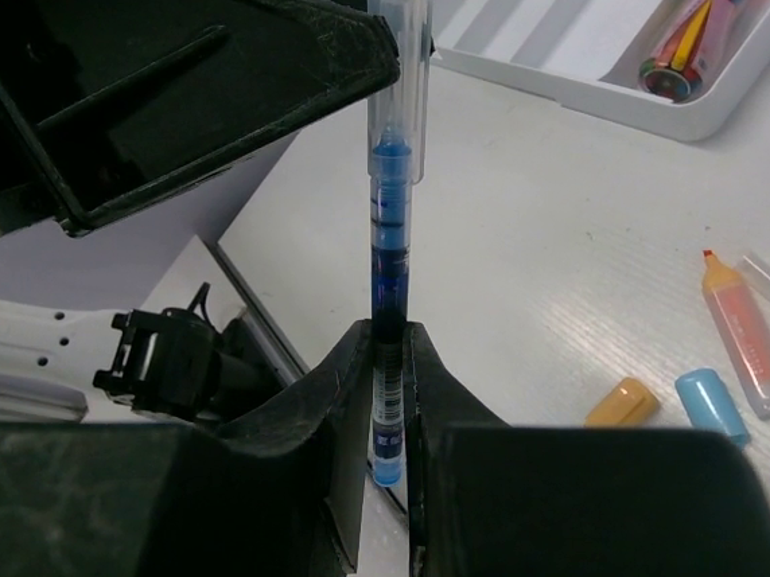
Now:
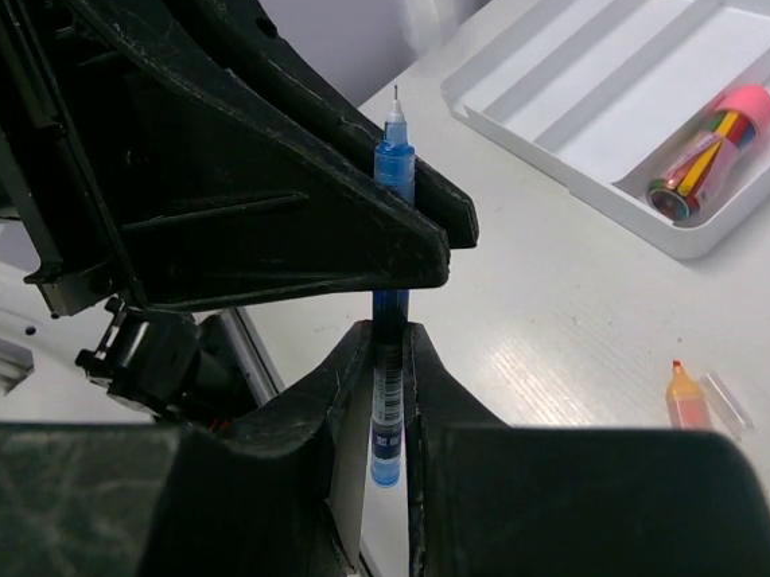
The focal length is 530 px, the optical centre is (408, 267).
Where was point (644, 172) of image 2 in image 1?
[632, 58]
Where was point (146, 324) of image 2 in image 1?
[155, 335]
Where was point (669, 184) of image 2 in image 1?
[661, 62]
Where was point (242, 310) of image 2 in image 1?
[261, 307]
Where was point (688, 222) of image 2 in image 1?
[691, 98]
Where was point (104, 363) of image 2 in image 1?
[122, 381]
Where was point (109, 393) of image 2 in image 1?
[134, 409]
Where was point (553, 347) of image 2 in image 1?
[572, 269]
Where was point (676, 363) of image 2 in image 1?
[707, 253]
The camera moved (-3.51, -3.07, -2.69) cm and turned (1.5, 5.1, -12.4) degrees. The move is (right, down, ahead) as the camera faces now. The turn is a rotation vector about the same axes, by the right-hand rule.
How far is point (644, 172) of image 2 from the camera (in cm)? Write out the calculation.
Match in image 1: (632, 58)
Lens distortion: small
Without the rotation = (632, 58) rotated by (-1.5, -5.1, 12.4) degrees = (613, 126)
Shift in y = 126 - 172 = -46 px
Pixels from centre = 126 - 267 = -141 px
Depth = (focal length · move down - pixels from centre · move ahead) / shift = (530 · (-3.07) - (-141) · (-2.69)) / (-46) = (-1627.1 - 379.29) / (-46) = -2006.39 / (-46) = 43.6 cm
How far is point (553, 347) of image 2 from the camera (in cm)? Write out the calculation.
Match in image 1: (572, 269)
Lens distortion: small
Without the rotation = (572, 269) rotated by (-1.5, -5.1, 12.4) degrees = (516, 312)
Shift in x = 516 - 553 = -37 px
Pixels from centre = 516 - 408 = 108 px
Depth = (focal length · move right - pixels from centre · move ahead) / shift = (530 · (-3.51) - 108 · (-2.69)) / (-37) = (-1860.3 - (-290.52)) / (-37) = -1569.78 / (-37) = 42.4 cm
